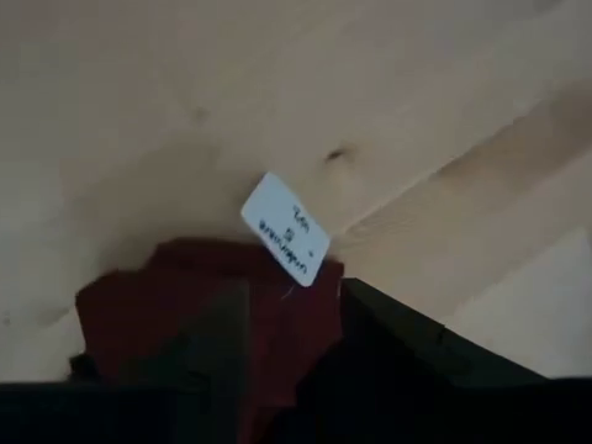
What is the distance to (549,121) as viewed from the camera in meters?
0.234

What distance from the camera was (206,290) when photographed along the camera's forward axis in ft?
0.527

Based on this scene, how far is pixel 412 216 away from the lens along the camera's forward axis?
22.0cm

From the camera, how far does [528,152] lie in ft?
0.769

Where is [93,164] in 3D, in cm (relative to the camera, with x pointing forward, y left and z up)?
(16.1, 8.5, 2.4)

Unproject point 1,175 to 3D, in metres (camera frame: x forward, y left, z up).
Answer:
(0.150, 0.118, 0.019)

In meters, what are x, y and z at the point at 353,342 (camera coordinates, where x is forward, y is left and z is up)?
(0.095, -0.013, -0.028)

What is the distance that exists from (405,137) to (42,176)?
16.8cm

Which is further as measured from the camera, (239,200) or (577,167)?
(577,167)

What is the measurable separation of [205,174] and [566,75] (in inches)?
7.96

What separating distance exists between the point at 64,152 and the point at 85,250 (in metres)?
0.043

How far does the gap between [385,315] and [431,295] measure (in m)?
0.167

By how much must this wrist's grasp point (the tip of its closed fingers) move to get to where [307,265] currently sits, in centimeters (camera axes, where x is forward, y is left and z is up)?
(6.1, -0.5, 0.2)

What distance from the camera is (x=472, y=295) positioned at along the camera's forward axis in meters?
0.248

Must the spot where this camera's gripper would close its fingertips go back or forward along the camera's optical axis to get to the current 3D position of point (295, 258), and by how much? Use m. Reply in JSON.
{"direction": "forward", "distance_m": 0.059}

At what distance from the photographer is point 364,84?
0.192 m

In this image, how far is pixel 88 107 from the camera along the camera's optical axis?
0.508ft

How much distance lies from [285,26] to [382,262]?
0.127m

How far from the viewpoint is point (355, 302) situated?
0.092 metres

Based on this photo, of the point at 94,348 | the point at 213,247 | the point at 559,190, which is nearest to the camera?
the point at 94,348

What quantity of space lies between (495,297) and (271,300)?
152 millimetres

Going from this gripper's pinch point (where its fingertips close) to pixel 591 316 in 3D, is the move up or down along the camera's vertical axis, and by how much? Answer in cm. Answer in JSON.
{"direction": "down", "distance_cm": 4.4}

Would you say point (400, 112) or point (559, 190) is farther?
point (559, 190)

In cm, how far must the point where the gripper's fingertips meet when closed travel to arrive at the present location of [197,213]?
8.8

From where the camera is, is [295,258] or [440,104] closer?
[295,258]

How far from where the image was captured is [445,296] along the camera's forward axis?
0.241 m

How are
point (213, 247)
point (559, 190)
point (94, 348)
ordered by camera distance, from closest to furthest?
point (94, 348) → point (213, 247) → point (559, 190)
